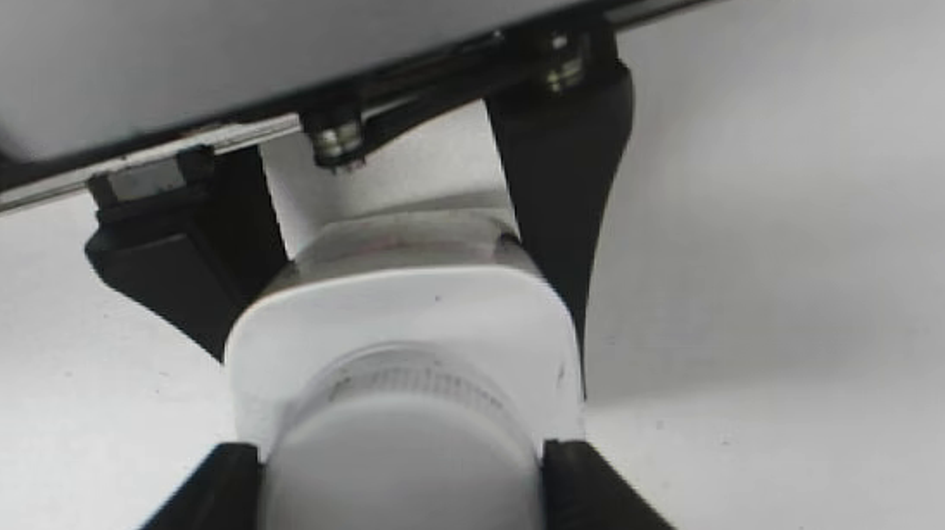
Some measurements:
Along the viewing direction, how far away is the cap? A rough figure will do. around 0.11 meters
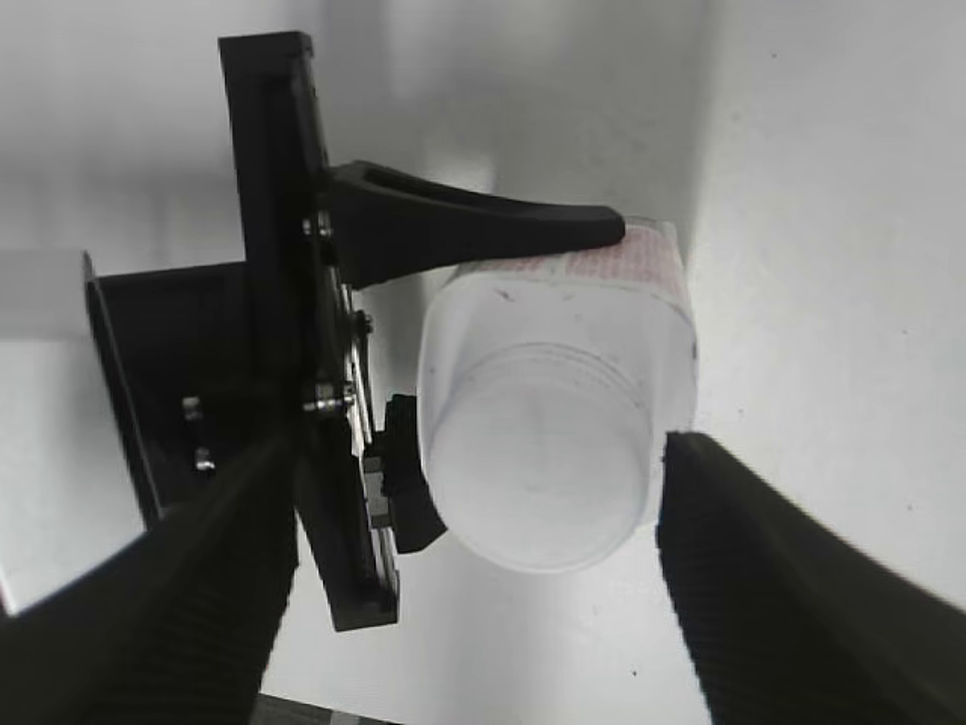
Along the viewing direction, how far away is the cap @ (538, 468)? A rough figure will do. around 0.12 meters
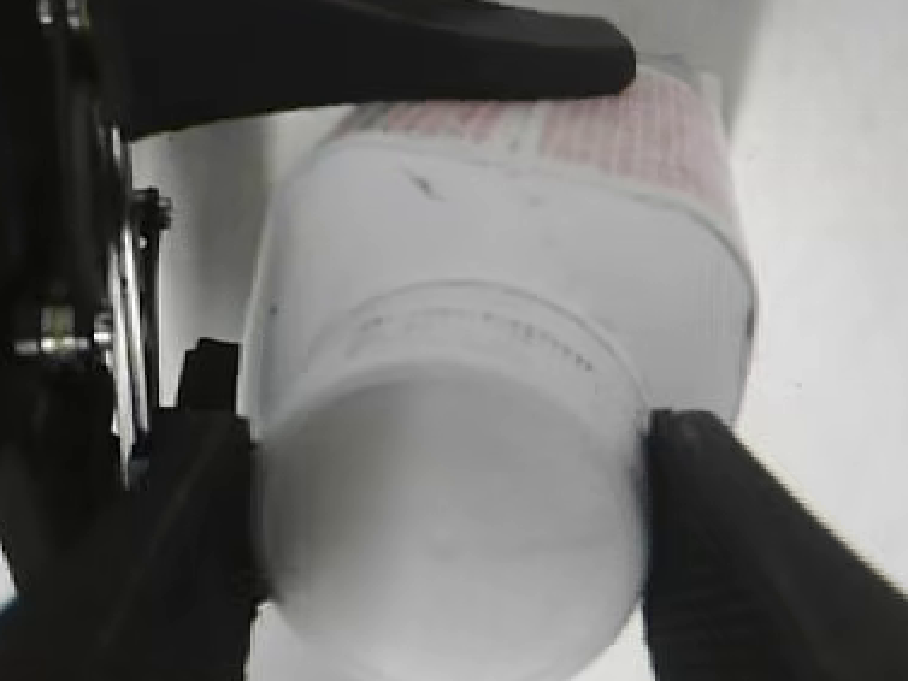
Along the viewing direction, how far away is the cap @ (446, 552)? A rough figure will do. around 0.11 meters
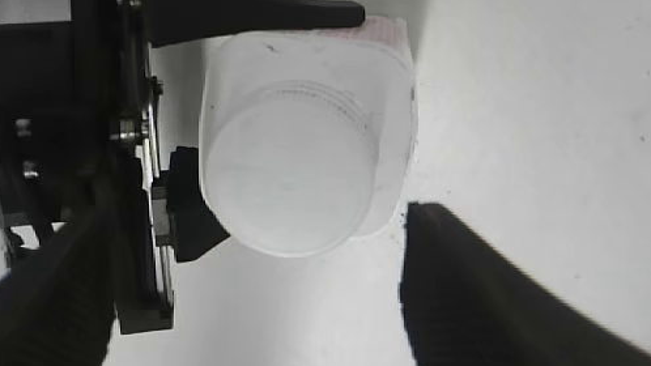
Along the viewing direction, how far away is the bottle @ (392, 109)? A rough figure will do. around 0.16 meters
